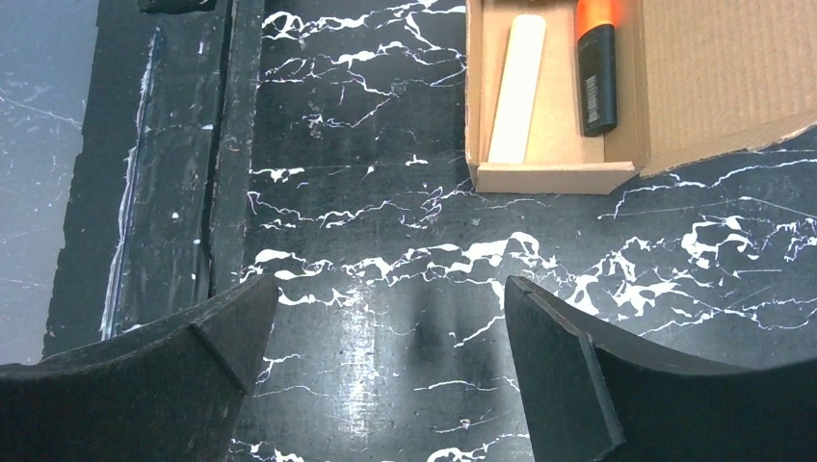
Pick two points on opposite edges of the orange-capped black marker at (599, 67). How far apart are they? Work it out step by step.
Actual size ≈ 2.4 cm
Edge pixels: (578, 68), (615, 67)
Size in pixels = √((615 − 578)² + (68 − 67)²) = 37 px
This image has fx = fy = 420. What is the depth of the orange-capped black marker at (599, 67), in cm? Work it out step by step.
Depth = focal length × actual size ÷ size in pixels = 420 × 2.4 ÷ 37 = 27.2 cm
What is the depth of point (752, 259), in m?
0.266
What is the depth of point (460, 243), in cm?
29.2
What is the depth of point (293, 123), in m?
0.329
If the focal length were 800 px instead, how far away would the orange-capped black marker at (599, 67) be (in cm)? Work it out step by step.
Depth = focal length × actual size ÷ size in pixels = 800 × 2.4 ÷ 37 = 51.9 cm
